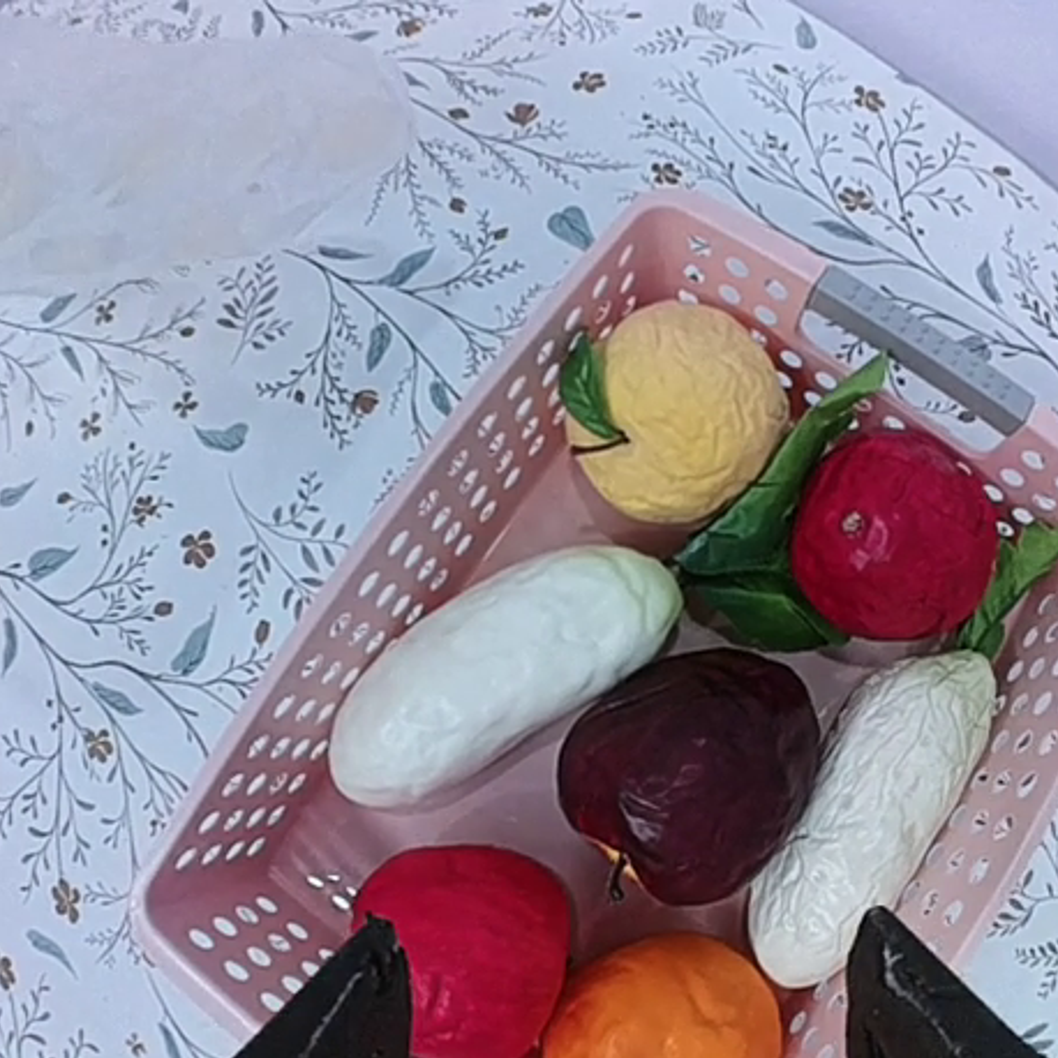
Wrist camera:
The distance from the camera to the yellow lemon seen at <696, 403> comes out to 23 cm.
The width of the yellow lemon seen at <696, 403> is 7 cm.
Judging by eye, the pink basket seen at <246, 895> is 24 cm from the camera.
